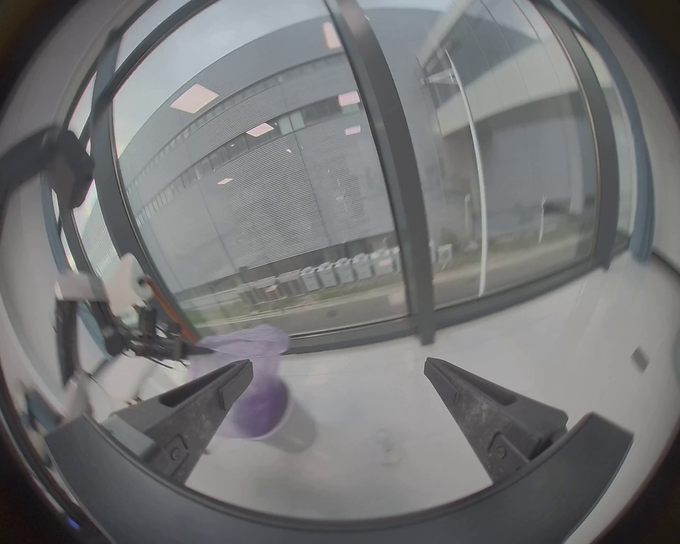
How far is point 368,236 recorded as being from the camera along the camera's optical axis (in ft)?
2.336

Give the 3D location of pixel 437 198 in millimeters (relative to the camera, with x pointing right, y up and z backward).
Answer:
(367, 274, -608)

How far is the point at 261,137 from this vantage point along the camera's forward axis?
0.569 m

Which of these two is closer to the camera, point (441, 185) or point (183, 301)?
point (441, 185)

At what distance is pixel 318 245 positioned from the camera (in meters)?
0.745

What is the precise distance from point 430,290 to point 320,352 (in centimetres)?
59.6

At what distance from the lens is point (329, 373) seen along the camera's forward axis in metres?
0.748

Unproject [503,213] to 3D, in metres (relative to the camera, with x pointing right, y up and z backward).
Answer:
(0.705, 0.251, -0.604)

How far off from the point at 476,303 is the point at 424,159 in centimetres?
66.0

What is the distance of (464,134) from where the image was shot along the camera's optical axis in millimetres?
491

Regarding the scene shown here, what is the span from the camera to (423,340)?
0.722 meters

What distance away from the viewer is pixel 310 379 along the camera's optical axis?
742mm

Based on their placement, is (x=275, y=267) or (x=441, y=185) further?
(x=275, y=267)

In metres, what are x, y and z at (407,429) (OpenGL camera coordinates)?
(0.214, -0.499, -0.450)

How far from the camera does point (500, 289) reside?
73.3 centimetres

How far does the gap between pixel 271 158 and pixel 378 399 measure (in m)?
0.976

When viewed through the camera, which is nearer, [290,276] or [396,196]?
[396,196]

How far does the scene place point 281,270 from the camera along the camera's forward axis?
80.8 cm

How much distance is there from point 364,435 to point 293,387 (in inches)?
15.08

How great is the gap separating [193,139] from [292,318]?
97.9 cm

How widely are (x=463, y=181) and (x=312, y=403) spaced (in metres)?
1.041
